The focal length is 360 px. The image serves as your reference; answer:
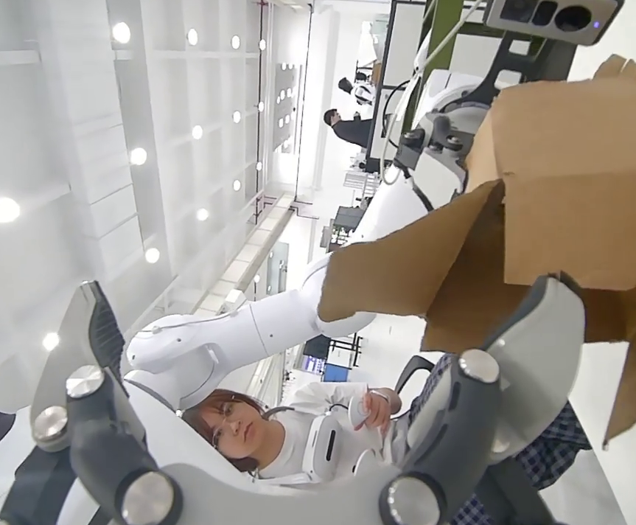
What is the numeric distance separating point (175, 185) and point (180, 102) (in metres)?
1.202

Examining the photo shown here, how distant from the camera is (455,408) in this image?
7.4cm

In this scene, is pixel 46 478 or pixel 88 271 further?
pixel 88 271

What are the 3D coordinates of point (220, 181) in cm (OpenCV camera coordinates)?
(-172.4, -144.3, 602.5)

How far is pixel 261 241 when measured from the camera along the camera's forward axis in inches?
258.26

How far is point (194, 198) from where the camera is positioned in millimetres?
5517

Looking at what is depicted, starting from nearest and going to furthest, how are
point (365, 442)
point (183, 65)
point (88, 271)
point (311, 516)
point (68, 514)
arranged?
point (311, 516)
point (68, 514)
point (365, 442)
point (88, 271)
point (183, 65)

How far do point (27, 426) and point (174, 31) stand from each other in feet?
18.979

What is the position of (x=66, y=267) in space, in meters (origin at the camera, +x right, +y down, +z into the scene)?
(-3.108, 0.052, 4.090)

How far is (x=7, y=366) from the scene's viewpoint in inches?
141.98

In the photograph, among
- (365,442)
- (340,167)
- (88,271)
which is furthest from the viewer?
(340,167)

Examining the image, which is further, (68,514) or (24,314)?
(24,314)

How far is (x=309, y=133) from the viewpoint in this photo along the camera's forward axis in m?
6.348

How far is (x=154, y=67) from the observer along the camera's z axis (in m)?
4.428

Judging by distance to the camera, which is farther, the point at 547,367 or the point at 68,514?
the point at 68,514

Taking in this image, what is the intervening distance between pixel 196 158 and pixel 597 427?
5832 millimetres

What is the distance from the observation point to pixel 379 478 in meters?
0.062

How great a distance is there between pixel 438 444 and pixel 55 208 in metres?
4.992

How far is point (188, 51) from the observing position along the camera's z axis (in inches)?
192.19

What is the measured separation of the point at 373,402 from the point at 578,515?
0.748 metres

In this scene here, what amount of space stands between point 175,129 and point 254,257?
248.7 centimetres

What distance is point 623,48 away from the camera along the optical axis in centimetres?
36.7

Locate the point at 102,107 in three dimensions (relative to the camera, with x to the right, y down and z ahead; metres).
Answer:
(-2.645, -1.911, 4.040)
